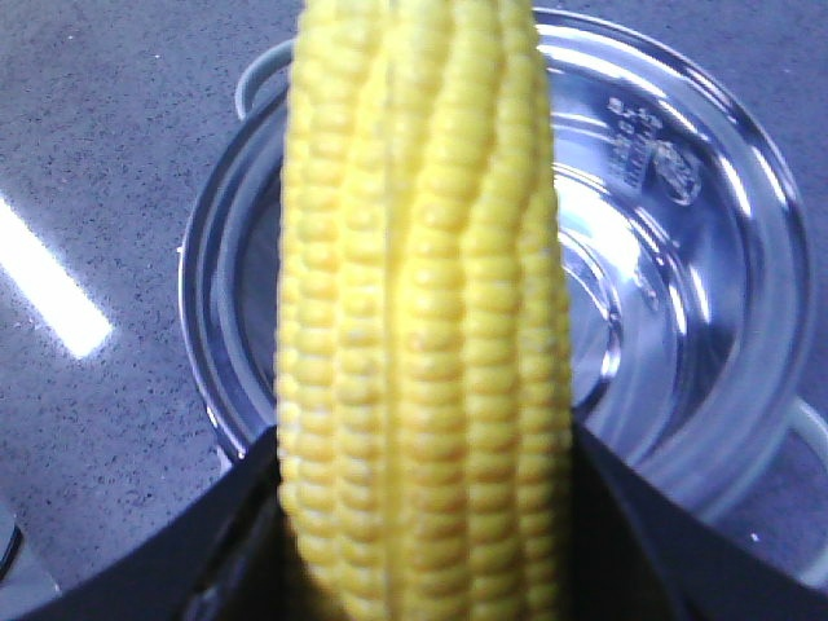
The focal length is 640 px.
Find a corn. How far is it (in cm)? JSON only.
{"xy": [423, 329], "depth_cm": 8.1}
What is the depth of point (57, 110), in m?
0.506
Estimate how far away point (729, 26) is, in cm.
46.0
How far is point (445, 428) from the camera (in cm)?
8.1
